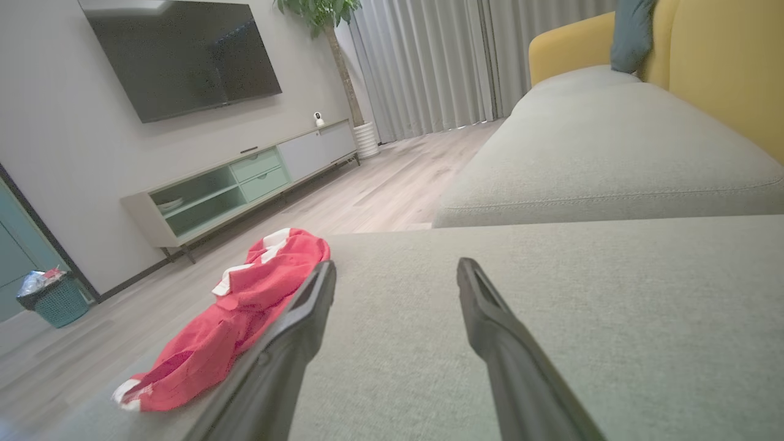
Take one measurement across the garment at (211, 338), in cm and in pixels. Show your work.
Physical size ≈ 25.8 cm
Opposite edges: (145, 410), (309, 234)
Size in pixels = √((309 − 145)² + (410 − 234)²) = 241 px
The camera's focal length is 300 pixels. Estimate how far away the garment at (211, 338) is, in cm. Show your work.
Distance = focal length × physical size / size in pixels = 300 × 25.8 / 241 = 32.1 cm
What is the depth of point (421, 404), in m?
0.194
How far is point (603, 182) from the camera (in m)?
0.478
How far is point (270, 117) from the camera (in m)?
2.740
